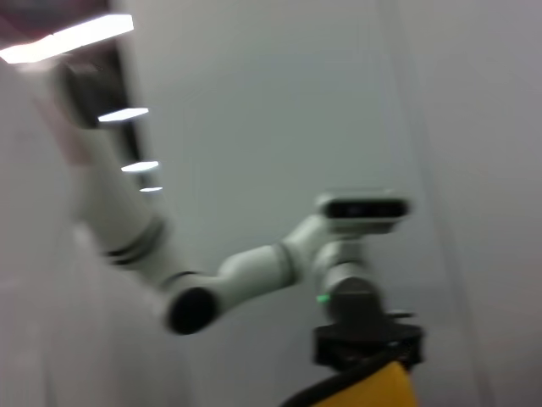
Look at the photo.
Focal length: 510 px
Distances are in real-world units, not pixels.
As the crow flies, point (x=400, y=17) to point (x=445, y=383) is 52.5 cm.
As the crow flies, point (x=339, y=42) to point (x=470, y=222) is 32.8 cm.
As the crow flies, point (x=379, y=259) to point (x=439, y=331) is 12.7 cm.
